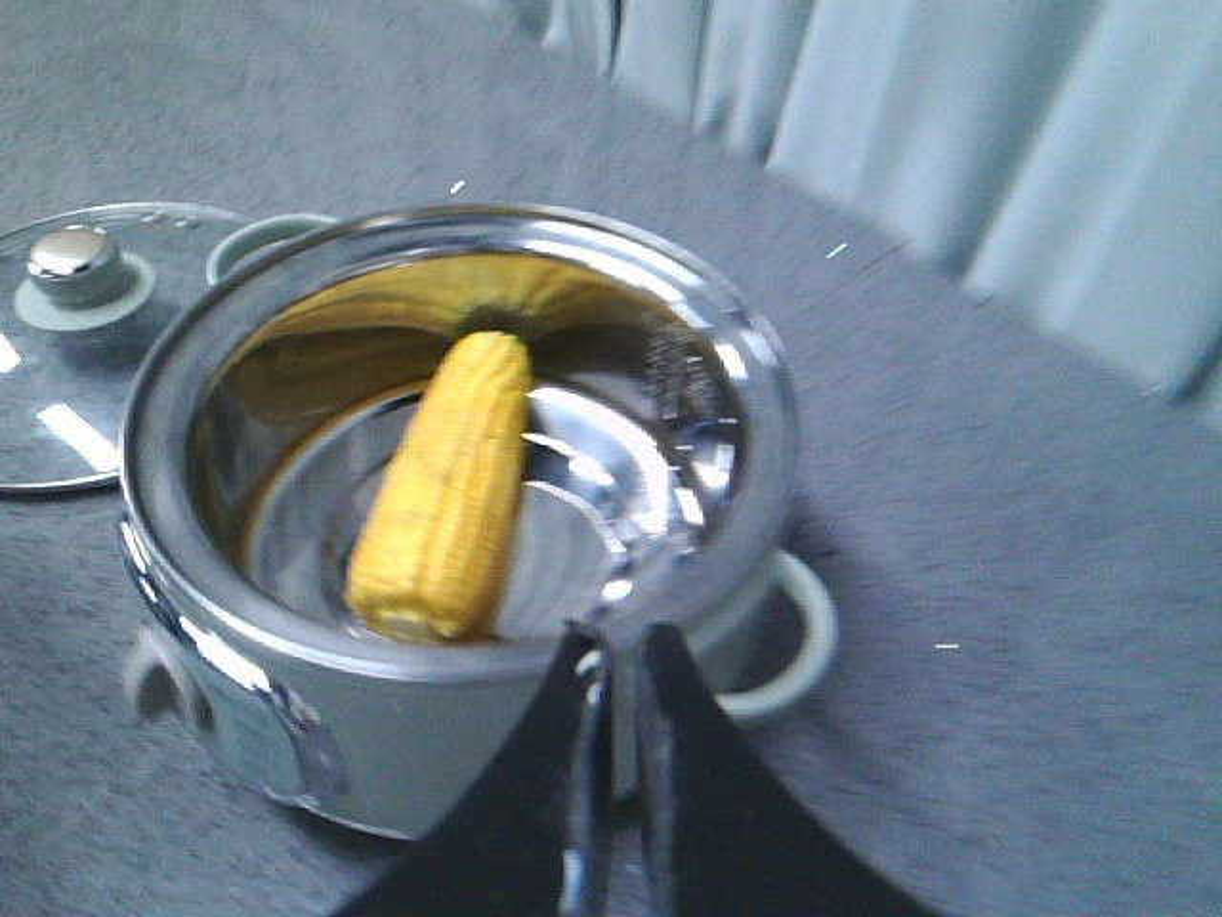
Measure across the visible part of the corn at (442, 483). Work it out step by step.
Actual span ≈ 5.2 cm
Edge pixels: (388, 469), (518, 503)
Apparent span = √((518 − 388)² + (503 − 469)²) = 134 px
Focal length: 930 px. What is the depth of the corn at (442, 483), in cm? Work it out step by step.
Depth = focal length × actual span / apparent span = 930 × 5.2 / 134 = 36.1 cm
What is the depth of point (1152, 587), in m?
0.467
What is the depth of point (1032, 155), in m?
0.584
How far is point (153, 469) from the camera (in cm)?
30.8
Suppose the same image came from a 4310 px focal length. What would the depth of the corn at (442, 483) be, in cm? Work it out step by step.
Depth = focal length × actual span / apparent span = 4310 × 5.2 / 134 = 167.3 cm
